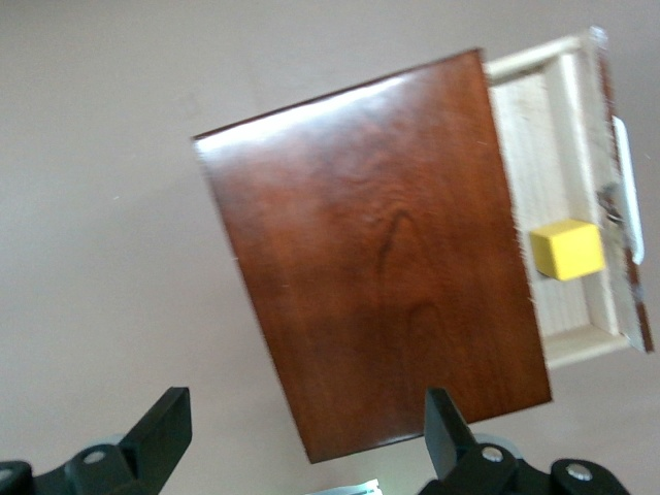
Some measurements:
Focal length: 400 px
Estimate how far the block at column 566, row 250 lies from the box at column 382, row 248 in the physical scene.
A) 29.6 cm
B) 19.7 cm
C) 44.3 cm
B) 19.7 cm
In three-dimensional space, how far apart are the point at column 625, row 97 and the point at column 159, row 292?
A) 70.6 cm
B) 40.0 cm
A) 70.6 cm
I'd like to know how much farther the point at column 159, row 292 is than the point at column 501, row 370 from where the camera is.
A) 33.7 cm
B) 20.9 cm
B) 20.9 cm
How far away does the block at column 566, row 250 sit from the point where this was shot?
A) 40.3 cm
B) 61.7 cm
A) 40.3 cm
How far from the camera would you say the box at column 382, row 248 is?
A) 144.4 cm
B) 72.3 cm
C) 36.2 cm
C) 36.2 cm
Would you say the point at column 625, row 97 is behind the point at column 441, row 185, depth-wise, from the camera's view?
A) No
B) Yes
B) Yes
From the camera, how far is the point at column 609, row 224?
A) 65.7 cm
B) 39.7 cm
B) 39.7 cm
